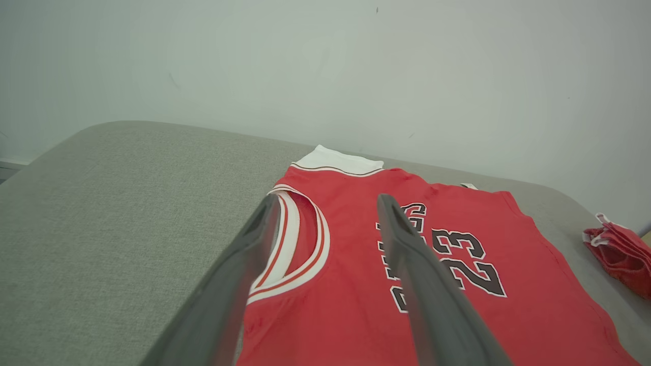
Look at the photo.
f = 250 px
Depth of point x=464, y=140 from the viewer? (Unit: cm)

Maybe 66.2 cm.

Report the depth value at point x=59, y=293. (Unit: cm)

Point x=59, y=293 sits about 18.2 cm away.

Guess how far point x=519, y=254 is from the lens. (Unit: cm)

The depth is 32.4 cm.

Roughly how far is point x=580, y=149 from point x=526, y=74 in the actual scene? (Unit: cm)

It comes to 35.5 cm.

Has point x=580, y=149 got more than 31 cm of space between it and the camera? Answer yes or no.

yes

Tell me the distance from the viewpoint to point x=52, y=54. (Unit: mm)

479 mm or so.

